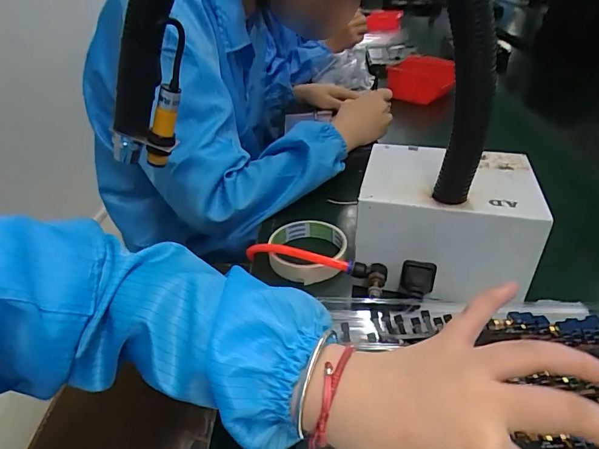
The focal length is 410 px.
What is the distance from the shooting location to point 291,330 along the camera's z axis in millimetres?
239

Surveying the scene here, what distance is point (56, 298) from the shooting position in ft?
0.805

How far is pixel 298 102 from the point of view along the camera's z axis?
0.798 m

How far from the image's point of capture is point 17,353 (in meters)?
0.237

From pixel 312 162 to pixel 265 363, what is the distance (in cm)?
32.4

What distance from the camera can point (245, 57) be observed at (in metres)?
0.619

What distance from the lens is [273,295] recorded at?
0.250 meters

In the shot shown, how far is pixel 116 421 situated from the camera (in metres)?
0.845

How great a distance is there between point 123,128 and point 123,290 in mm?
143

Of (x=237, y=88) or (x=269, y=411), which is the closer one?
(x=269, y=411)

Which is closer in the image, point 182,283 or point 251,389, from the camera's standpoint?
point 251,389

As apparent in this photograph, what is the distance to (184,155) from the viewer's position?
0.486m

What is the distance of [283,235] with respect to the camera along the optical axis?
1.629 ft

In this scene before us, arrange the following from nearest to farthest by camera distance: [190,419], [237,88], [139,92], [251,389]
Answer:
[251,389]
[139,92]
[237,88]
[190,419]

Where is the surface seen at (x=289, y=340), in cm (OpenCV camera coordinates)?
(-0.6, 6.6, 23.3)

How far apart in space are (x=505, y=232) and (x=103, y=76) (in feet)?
1.738

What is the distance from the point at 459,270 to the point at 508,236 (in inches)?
2.12

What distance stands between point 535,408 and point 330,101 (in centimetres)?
63.6

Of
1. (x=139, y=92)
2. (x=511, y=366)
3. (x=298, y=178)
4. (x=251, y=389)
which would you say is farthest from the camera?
(x=298, y=178)

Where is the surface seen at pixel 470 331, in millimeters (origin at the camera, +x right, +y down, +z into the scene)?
(90, 56, 216)

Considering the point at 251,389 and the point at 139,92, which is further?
the point at 139,92

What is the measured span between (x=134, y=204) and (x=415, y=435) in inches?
24.70

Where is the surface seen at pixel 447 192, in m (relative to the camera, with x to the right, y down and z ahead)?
(0.122, -0.026, 0.336)
